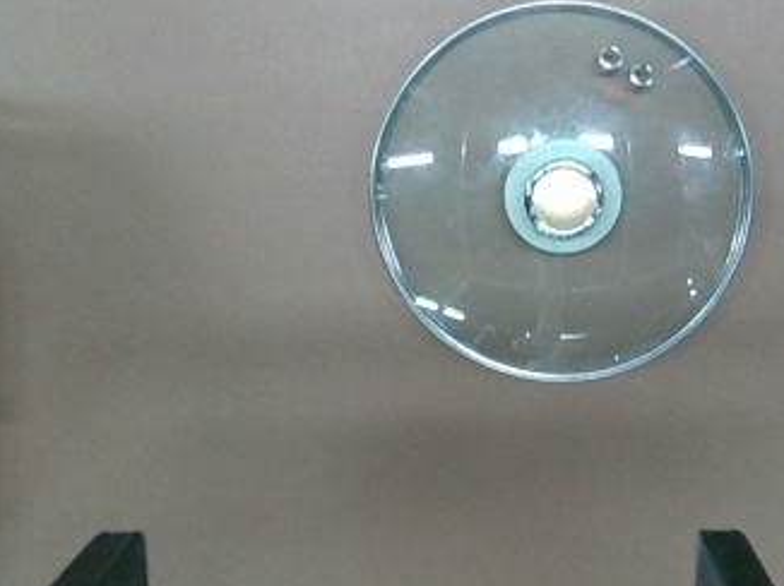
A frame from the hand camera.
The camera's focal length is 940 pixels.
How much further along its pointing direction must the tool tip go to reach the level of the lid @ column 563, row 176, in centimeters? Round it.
39 cm.
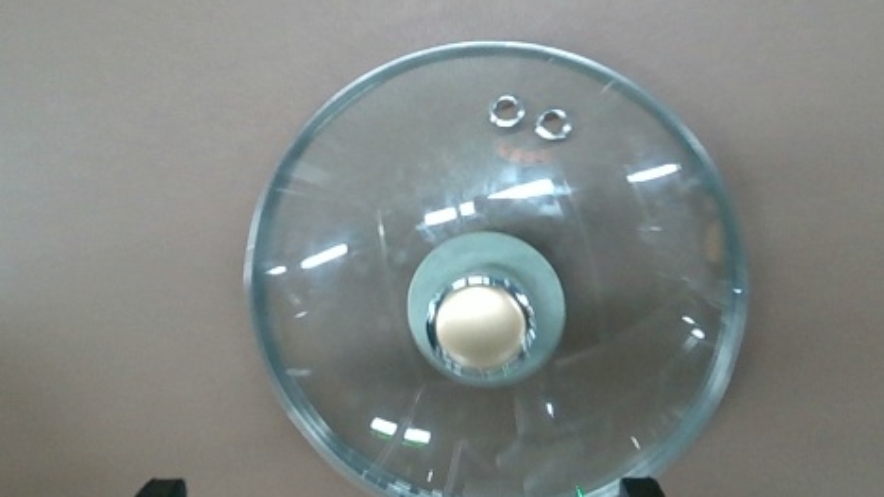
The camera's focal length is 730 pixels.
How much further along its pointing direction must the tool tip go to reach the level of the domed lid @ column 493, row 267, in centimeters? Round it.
17 cm.
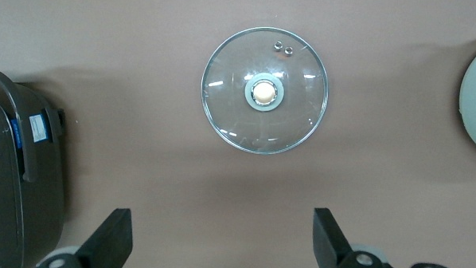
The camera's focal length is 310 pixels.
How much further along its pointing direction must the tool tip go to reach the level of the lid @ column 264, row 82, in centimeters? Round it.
39 cm.
